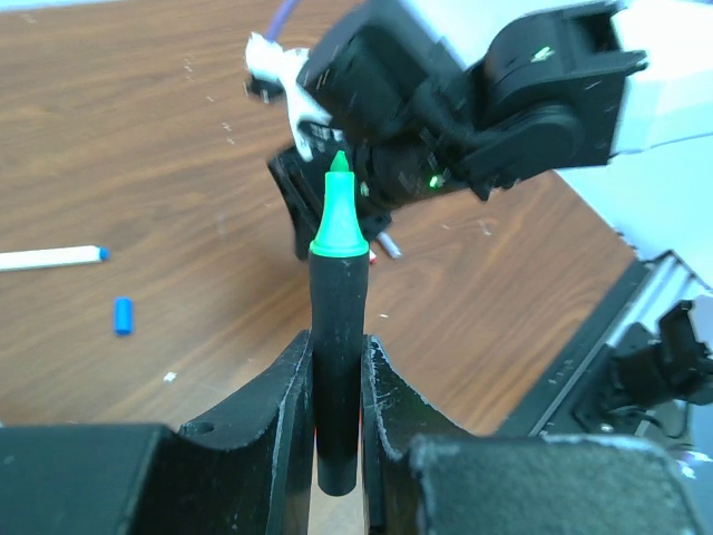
Input: Which one is farther, camera-wise: the white pen at (x=50, y=259) or the black marker at (x=338, y=323)?
Output: The white pen
Input: Let me know the depth of the spot at pixel (x=109, y=166). (Unit: cm) Roughly is fine.
Output: 44 cm
Input: Please compute the straight-line distance between the white pen at (x=50, y=259) and the black marker at (x=338, y=323). (Unit: cm) Roughly is fine.
Output: 36 cm
Input: Report the point-to-point distance between the loose blue cap at (x=123, y=315) and the spot at pixel (x=275, y=176). (Unit: cm) Roughly is fine.
Output: 17 cm
Input: From this vantage point, how far off is the spot at pixel (x=125, y=87) (cm)? Roughly is fine.
Output: 49 cm
Input: Estimate depth: the loose blue cap at (x=123, y=315). (Unit: cm) Roughly is fine.
Output: 36 cm
